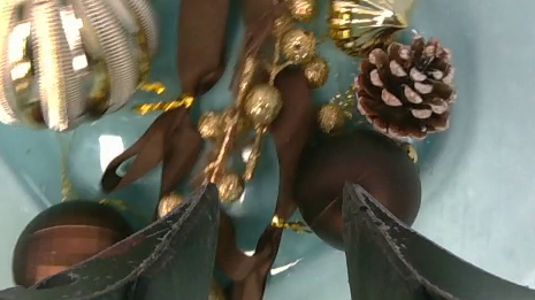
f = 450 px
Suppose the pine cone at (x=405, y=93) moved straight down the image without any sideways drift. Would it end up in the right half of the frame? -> Yes
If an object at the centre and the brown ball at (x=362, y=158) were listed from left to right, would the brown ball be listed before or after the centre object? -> After
